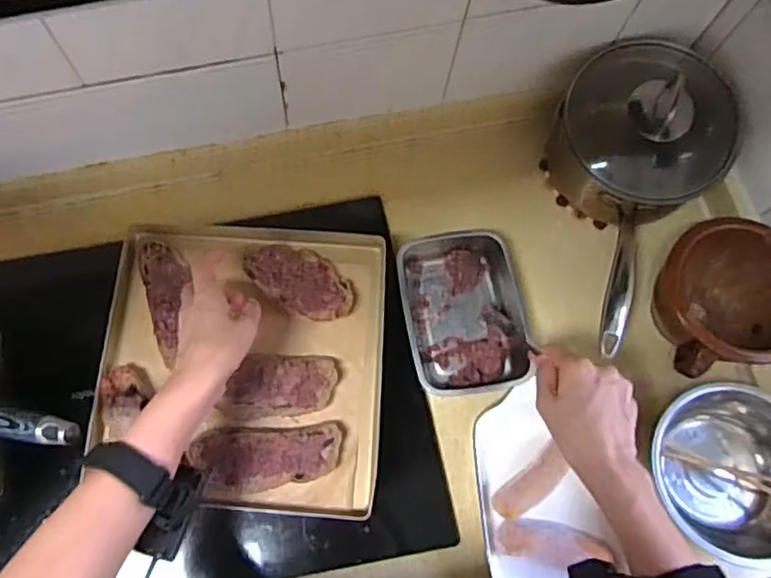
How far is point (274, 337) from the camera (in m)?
0.606
